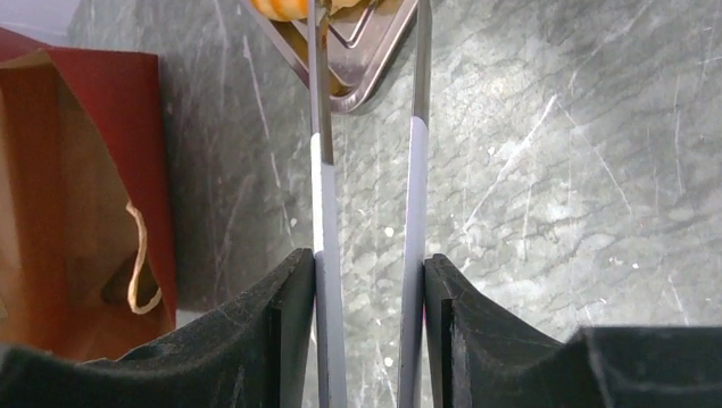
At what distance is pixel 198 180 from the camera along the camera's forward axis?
546 millimetres

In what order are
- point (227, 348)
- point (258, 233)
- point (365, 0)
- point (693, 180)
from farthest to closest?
1. point (258, 233)
2. point (365, 0)
3. point (693, 180)
4. point (227, 348)

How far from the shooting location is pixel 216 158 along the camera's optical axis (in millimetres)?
509

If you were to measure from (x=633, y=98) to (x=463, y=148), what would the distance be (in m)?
0.097

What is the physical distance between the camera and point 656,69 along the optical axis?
0.208m

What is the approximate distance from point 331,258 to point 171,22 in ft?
1.678

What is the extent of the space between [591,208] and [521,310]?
0.234ft

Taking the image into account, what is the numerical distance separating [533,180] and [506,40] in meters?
0.077

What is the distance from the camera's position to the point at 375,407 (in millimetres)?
368

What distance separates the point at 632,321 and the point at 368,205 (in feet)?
0.606

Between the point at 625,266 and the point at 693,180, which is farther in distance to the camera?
the point at 625,266

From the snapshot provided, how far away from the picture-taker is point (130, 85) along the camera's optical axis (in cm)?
50.4

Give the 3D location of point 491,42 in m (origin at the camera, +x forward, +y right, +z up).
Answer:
(0.267, 0.072, 0.089)

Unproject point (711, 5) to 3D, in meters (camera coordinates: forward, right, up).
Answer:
(0.191, 0.143, 0.081)

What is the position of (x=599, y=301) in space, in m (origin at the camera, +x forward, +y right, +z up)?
(0.237, 0.118, -0.049)

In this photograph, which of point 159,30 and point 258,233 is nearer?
point 258,233

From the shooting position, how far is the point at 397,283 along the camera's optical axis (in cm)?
33.9

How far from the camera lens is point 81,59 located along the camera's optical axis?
0.406 m

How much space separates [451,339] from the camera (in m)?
0.086

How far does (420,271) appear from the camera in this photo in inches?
5.45

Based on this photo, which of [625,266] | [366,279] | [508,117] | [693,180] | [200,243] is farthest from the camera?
[200,243]

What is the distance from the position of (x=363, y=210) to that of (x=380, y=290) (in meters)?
0.058

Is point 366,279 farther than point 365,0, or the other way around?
point 366,279
